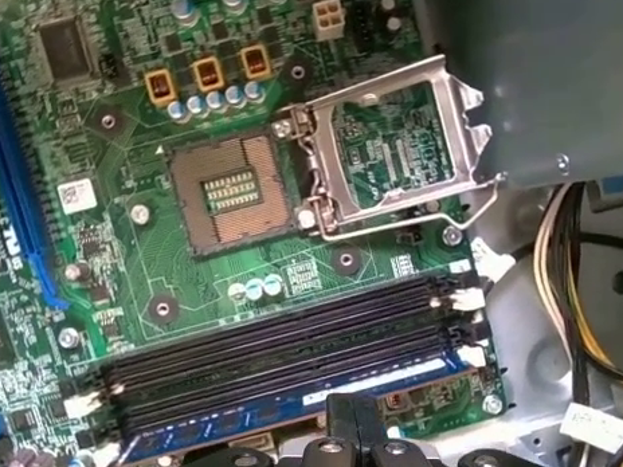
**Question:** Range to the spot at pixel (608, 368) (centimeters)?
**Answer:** 21 cm

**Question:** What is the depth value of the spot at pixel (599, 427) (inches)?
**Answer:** 8 in

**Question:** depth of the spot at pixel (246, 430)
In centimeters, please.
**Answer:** 18 cm

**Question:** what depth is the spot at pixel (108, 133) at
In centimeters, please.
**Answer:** 21 cm

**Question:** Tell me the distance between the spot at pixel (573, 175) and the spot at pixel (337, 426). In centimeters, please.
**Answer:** 9 cm

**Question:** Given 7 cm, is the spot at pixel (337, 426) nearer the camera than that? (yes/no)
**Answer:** no

